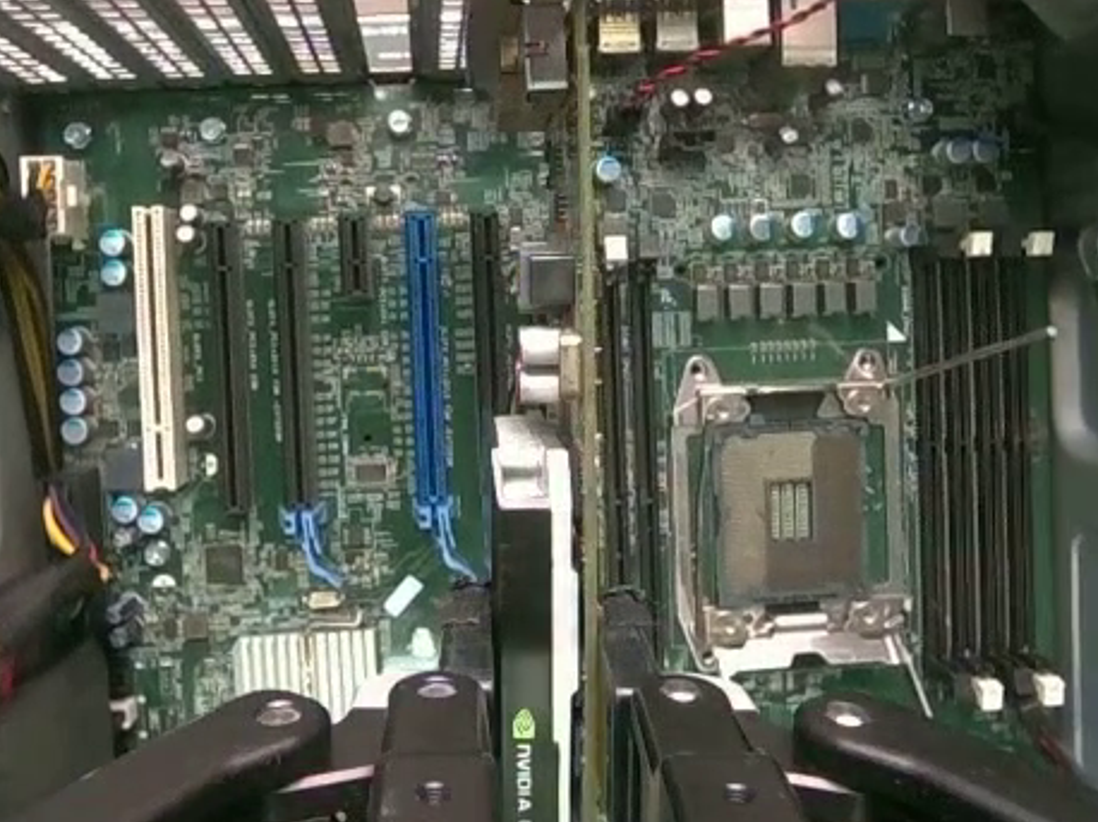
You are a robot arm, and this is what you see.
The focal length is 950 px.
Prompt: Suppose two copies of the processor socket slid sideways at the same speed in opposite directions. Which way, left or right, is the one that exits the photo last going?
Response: left

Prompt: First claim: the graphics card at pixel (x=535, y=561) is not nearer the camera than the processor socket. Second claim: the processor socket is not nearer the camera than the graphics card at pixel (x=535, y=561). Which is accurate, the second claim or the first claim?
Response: the second claim

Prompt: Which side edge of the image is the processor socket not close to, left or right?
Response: left

